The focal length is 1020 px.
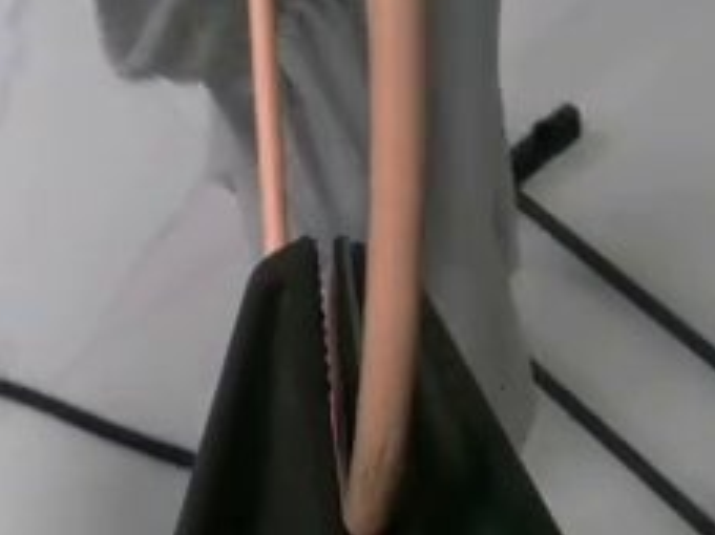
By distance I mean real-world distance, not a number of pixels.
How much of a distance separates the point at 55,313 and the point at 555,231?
607 mm

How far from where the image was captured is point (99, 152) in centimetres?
134.7

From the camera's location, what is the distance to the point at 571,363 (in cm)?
113.7

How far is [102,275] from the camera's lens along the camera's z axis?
4.095 ft

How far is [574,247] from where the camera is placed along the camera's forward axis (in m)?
1.190

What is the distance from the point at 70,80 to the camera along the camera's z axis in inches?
55.63

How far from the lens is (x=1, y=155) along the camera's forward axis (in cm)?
135.1

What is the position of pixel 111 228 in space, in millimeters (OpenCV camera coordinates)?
(-317, -51, 1282)

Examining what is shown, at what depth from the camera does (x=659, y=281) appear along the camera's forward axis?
1168mm

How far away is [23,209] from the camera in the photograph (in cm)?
130.5

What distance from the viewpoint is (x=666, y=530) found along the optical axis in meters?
1.042

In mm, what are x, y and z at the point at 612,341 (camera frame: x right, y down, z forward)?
(273, 81, 1142)

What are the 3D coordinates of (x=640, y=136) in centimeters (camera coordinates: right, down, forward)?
(33.2, -15.5, 125.9)
